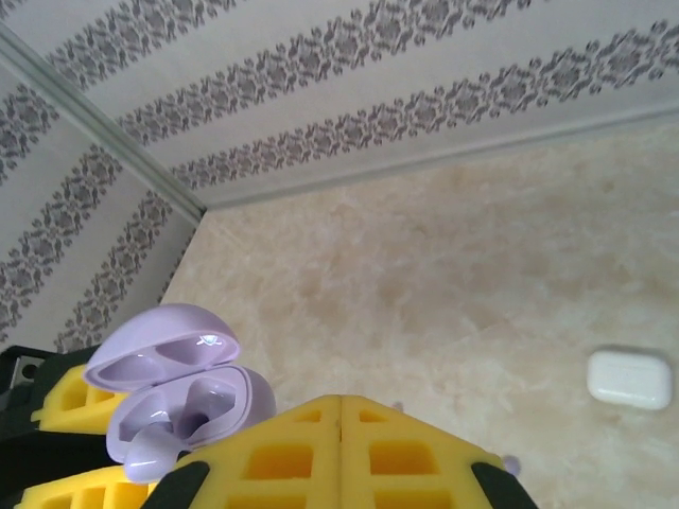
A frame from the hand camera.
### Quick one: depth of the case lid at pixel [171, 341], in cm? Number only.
11.6

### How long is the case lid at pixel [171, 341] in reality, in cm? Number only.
4.1

